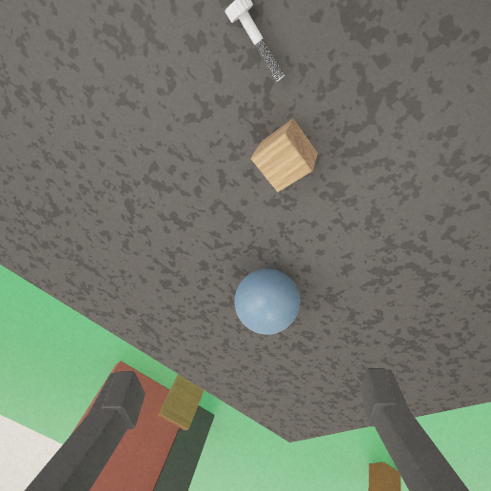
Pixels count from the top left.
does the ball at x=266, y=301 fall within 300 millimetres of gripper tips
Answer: yes
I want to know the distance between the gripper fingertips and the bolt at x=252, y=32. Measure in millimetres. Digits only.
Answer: 177
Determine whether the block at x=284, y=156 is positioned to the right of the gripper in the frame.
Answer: yes
